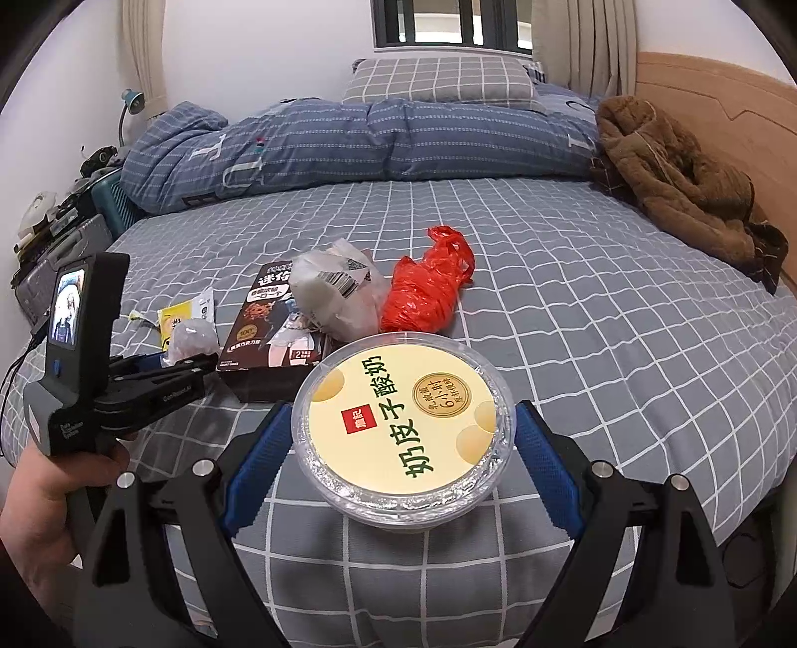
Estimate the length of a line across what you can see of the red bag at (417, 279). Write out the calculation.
Real size: about 6.2 cm
Edges: (394, 268), (456, 299)
Size in the image = sqrt((456 - 394)^2 + (299 - 268)^2) = 69 px
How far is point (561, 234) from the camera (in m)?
0.439
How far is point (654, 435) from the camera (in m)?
0.173
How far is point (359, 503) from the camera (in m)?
0.087
